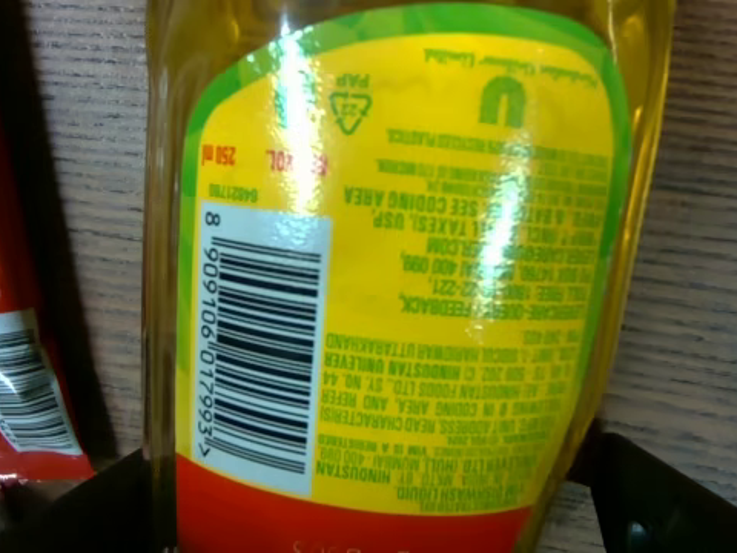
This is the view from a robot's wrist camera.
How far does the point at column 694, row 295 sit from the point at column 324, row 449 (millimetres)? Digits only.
73
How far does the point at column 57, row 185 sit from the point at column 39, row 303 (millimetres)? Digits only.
24
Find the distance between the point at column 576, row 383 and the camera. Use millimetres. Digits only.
65
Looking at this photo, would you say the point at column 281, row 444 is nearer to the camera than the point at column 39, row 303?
Yes.
